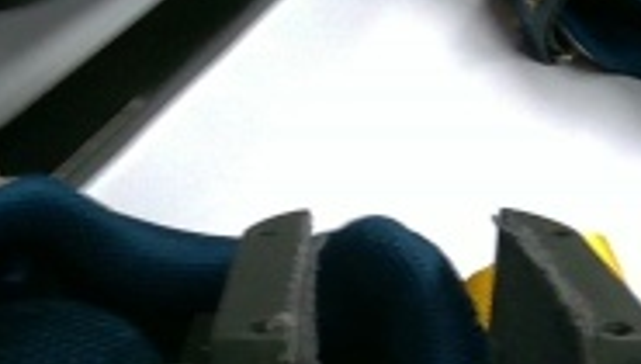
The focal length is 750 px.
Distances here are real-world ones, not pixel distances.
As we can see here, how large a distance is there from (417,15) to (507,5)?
4.8 centimetres

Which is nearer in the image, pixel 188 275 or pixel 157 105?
pixel 188 275

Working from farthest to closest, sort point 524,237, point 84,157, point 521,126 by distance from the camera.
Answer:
point 521,126 > point 84,157 > point 524,237

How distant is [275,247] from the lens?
96mm

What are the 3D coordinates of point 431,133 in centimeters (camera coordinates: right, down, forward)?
(4.2, -1.8, 28.5)

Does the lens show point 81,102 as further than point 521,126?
No

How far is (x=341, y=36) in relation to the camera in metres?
0.312

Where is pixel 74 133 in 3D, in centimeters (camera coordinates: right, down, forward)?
(-7.7, -1.5, 23.9)

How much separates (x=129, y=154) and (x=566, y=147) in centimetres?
16.5

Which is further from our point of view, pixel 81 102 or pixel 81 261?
pixel 81 102

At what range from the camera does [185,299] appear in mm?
135

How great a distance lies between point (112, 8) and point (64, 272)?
18.5cm

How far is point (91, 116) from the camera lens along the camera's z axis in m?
0.244

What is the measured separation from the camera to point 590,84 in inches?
12.68

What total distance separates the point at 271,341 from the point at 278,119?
0.205 metres

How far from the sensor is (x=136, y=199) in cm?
24.1

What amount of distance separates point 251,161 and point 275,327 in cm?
18.6

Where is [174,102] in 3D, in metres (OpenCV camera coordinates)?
(-0.051, -0.028, 0.270)

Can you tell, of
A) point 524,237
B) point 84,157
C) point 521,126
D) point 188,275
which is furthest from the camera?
point 521,126

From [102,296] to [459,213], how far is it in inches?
5.97

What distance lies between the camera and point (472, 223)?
0.850ft

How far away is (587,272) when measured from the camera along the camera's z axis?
0.288 feet

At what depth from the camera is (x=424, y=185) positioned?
0.267 meters
